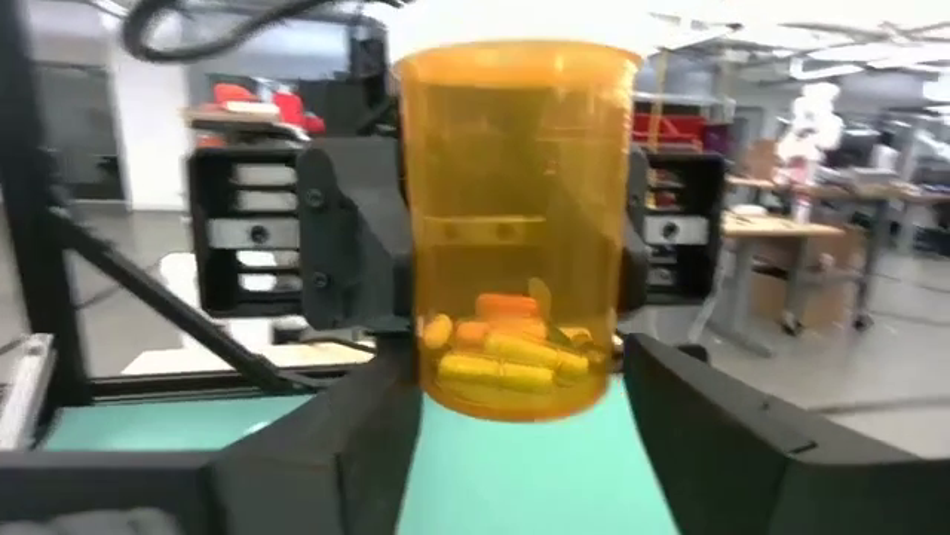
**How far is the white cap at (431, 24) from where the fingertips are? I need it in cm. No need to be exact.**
around 7 cm

